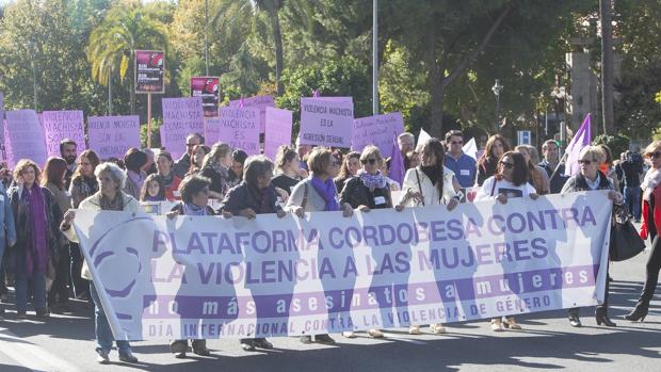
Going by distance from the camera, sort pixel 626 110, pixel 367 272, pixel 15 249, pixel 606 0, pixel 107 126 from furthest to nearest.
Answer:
pixel 626 110, pixel 606 0, pixel 107 126, pixel 15 249, pixel 367 272

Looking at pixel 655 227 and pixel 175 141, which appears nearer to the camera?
pixel 655 227

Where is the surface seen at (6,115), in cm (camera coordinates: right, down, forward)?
(-440, -96, 1730)

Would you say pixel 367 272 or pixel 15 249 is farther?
pixel 15 249

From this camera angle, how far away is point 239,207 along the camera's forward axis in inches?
396

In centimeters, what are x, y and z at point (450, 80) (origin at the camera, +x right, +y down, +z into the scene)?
(438, -386, 4644)

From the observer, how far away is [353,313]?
9.94m

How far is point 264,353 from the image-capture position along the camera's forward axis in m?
10.0

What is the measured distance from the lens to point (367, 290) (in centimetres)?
1004

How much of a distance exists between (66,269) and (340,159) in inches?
151

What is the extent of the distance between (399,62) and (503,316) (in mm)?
41903

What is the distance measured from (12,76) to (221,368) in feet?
233

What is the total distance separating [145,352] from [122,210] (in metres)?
1.24

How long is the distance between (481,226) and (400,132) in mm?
6863

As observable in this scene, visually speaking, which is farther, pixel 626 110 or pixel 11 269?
pixel 626 110

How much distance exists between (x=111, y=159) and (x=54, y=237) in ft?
12.6

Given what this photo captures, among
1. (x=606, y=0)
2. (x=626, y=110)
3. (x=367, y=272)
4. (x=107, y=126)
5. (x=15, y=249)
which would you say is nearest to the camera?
(x=367, y=272)

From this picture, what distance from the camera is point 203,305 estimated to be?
9539 millimetres

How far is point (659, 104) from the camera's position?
5809cm

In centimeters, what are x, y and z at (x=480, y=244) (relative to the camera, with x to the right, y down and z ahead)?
(124, 48, 1048)

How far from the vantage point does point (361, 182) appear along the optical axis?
11.0m

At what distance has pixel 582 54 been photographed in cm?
3384

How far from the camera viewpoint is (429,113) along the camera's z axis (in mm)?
55438
